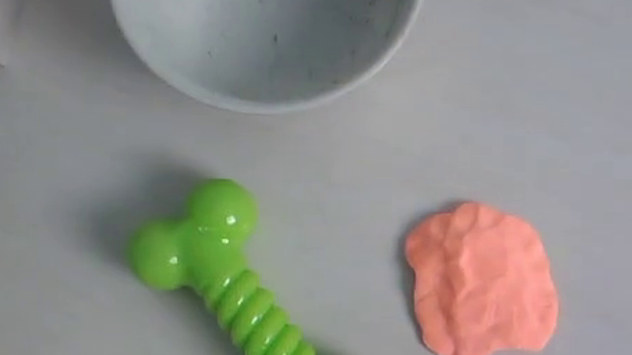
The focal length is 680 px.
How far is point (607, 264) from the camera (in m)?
0.31
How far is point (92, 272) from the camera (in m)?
0.32
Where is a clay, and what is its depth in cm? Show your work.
Pixel: (487, 298)
Edge pixels: (459, 207), (499, 349)
Apparent size = sqrt((499 - 459)^2 + (349 - 207)^2) = 148 px
True size: about 6.5 cm
Distance from the camera = focal length * true size / apparent size = 680 * 6.5 / 148 = 29.9 cm
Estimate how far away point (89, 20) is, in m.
0.33
